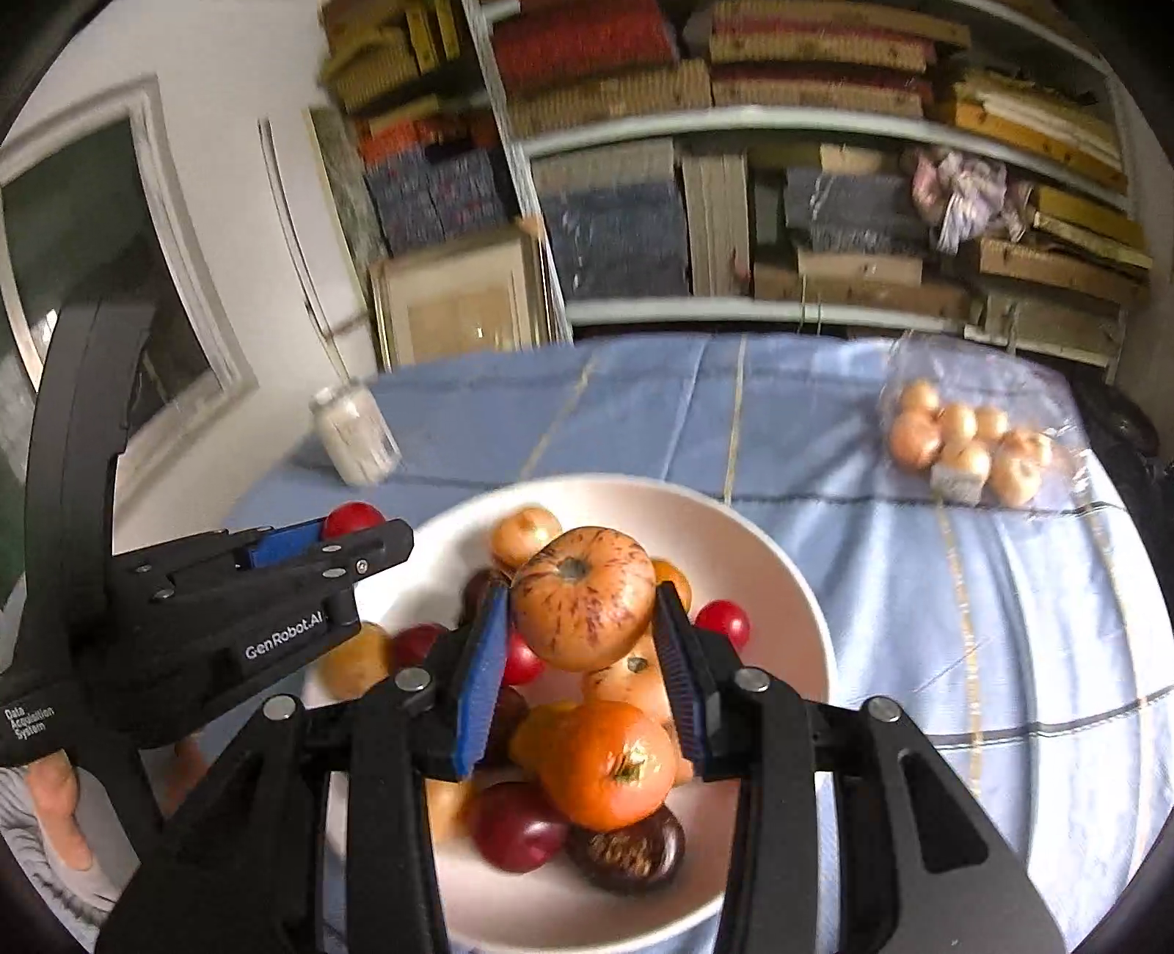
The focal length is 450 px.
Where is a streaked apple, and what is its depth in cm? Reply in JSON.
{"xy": [582, 596], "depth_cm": 10.3}
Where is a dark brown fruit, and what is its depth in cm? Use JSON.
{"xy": [628, 851], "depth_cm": 11.9}
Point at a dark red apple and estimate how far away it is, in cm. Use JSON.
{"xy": [513, 825], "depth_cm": 12.4}
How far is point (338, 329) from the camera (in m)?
1.295
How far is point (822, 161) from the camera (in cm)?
76.1
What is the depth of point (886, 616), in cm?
19.2
